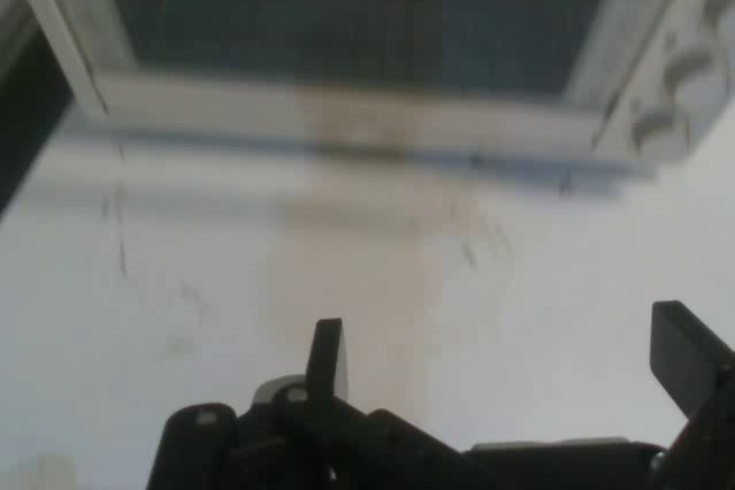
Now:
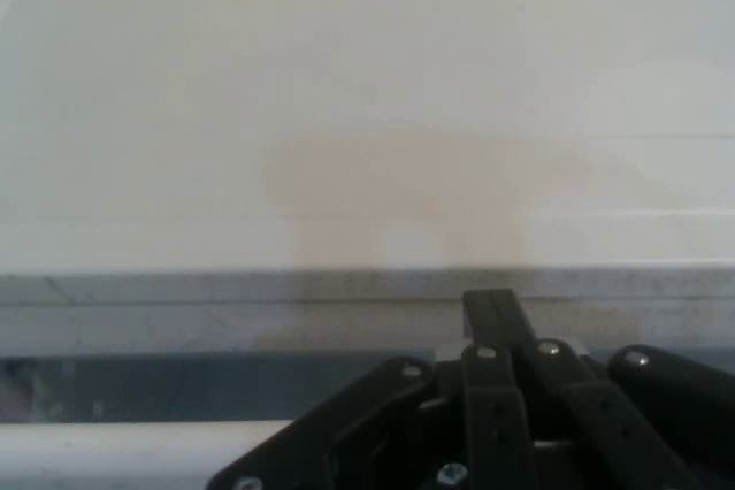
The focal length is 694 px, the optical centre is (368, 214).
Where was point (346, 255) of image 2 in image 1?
out of view
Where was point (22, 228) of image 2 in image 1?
out of view
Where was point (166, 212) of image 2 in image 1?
out of view
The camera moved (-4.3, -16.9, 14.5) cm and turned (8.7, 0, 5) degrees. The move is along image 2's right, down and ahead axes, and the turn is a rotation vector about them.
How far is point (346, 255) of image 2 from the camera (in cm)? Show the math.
In image 1: out of view, so can't triangulate
Depth: about 21.3 cm
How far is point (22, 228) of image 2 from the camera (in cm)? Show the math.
In image 1: out of view, so can't triangulate
Depth: about 21.9 cm
